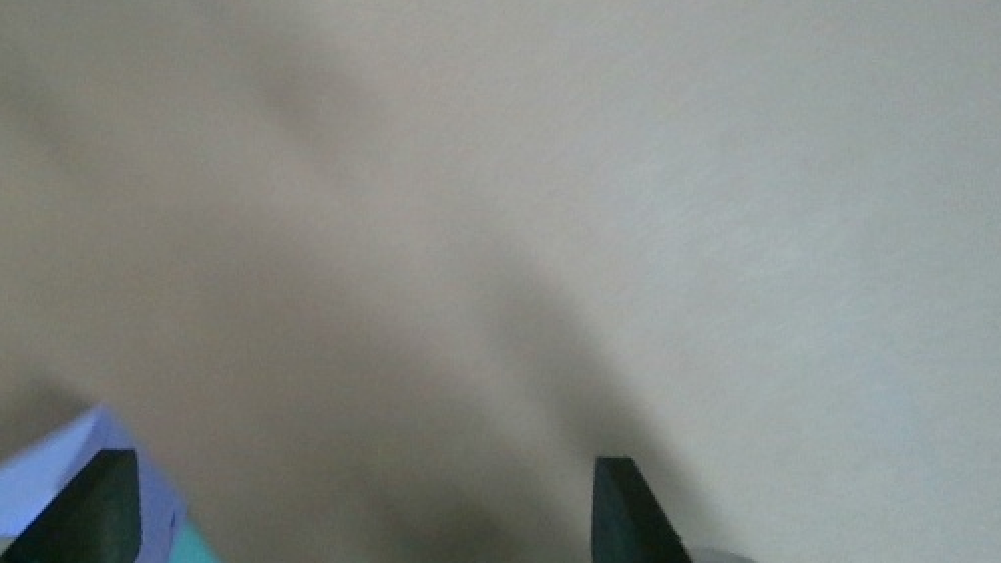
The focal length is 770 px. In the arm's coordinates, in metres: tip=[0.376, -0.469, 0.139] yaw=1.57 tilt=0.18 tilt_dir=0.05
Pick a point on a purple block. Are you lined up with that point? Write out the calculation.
Purple block: pixel (26, 482)
Where the gripper would land: (385, 264)
Gap right in the image ≈ -0.144 m
Gap up in the image ≈ -0.079 m
Image right, in the arm's axes = (cos(yaw), sin(yaw)) = (cos(1.57), sin(1.57)) = (0.001, 1.000)
Image up, in the arm's axes = (-sin(yaw), cos(yaw)) = (-1.000, 0.001)
Move = gap right × image right + gap up × image up = -0.144 × (0.001, 1.000) + (-0.079) × (-1.000, 0.001) = (0.079, -0.144) m
Target = tip + move = (0.376, -0.469) + (0.079, -0.144) = (0.455, -0.613) m
Length of the move = √(0.079² + (-0.144)²) = 0.164 m
Lined up (within 0.02 m)? 0.164 ≥ 0.02, so no
